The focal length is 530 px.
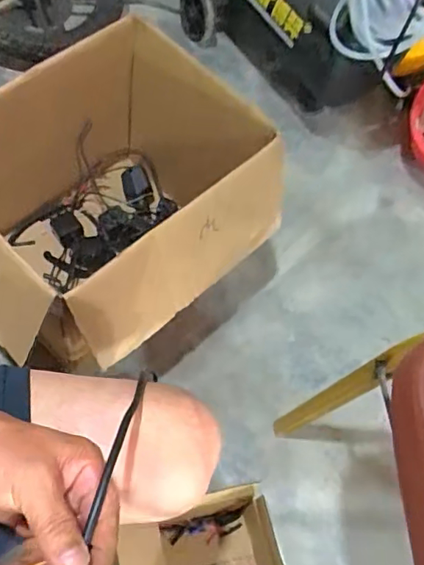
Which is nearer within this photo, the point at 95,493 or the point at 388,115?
the point at 95,493

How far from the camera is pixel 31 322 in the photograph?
656 mm

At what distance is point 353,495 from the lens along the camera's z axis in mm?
848

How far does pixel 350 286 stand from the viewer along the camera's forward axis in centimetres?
97.4

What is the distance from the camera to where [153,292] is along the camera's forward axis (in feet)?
2.106

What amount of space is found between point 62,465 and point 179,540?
0.551 metres

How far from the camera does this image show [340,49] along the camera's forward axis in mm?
1015

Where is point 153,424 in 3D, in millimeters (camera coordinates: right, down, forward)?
(-45, 106, 379)

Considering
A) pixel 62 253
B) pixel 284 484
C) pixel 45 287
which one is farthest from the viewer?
pixel 62 253

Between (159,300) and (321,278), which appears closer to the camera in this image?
(159,300)

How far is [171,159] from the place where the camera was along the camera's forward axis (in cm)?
101.0

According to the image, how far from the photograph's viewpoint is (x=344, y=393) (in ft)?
2.397

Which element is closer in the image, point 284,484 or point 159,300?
point 159,300

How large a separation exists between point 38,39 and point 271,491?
3.471ft

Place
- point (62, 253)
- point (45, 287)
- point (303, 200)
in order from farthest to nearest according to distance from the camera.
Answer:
point (303, 200)
point (62, 253)
point (45, 287)

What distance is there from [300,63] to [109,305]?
2.348 ft

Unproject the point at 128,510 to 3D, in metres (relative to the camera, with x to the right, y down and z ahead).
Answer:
(-0.062, 0.169, 0.365)

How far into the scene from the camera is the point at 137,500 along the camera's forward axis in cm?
36.1

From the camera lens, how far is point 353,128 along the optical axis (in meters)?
1.140

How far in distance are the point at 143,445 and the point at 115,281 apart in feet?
0.940

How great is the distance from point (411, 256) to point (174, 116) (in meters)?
0.536

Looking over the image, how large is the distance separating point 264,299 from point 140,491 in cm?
58.5

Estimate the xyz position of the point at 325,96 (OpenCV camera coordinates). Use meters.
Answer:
(0.206, -0.345, 1.137)
